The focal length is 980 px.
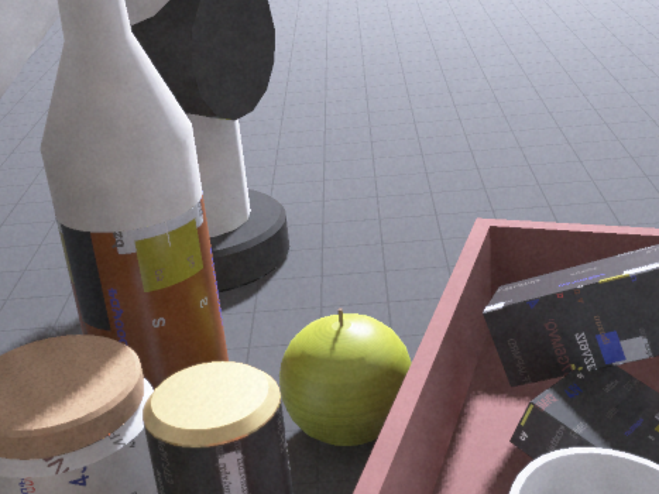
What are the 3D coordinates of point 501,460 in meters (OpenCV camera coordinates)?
(0.094, 0.116, 0.528)

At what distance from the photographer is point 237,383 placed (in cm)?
38.2

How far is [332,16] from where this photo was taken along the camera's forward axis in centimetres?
153.3

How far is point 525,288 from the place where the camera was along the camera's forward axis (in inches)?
21.02

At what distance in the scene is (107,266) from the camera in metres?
0.49

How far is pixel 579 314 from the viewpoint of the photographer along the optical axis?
0.50 metres

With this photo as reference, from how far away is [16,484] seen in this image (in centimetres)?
40.8

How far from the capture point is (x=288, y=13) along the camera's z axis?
5.168 ft

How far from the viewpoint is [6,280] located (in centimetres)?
78.8

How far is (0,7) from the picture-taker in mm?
515
